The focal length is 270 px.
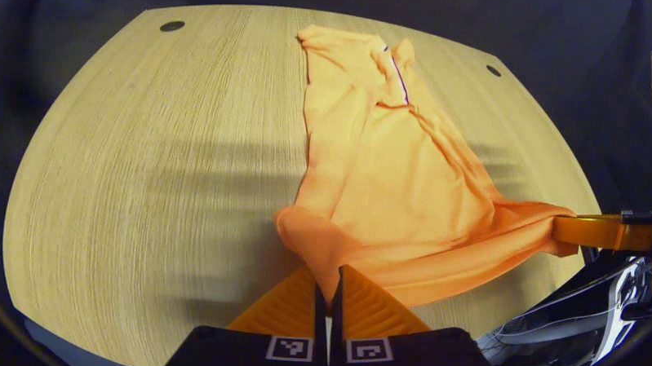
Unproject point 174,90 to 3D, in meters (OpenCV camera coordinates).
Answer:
(-0.201, -0.133, 0.281)

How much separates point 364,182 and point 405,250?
0.090 m

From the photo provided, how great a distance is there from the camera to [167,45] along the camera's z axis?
334 millimetres

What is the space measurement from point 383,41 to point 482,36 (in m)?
0.342

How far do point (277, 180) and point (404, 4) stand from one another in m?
0.587

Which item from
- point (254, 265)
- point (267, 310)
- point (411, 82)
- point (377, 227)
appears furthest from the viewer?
point (411, 82)

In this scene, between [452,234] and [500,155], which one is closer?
[452,234]

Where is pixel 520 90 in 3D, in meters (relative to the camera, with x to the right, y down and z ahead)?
(0.513, -0.261, 0.505)

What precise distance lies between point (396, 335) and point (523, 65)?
36.63 inches

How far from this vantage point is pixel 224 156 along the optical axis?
0.248 metres

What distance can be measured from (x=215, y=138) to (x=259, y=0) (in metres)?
0.506

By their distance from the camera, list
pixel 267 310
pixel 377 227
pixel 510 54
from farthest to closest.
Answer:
pixel 510 54 → pixel 377 227 → pixel 267 310

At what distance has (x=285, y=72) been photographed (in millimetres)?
332

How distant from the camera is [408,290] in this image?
18.4 cm

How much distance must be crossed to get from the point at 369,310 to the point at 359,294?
0.016m

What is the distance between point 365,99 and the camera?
12.74 inches

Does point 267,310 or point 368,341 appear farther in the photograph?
point 267,310

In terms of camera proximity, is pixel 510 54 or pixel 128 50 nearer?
pixel 128 50

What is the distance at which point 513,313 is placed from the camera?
0.201 m

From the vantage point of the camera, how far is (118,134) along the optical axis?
9.02 inches

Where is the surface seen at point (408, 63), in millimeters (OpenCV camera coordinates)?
(153, -249, 418)

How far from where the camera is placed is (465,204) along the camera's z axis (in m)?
0.269

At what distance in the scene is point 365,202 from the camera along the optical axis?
25.3 centimetres
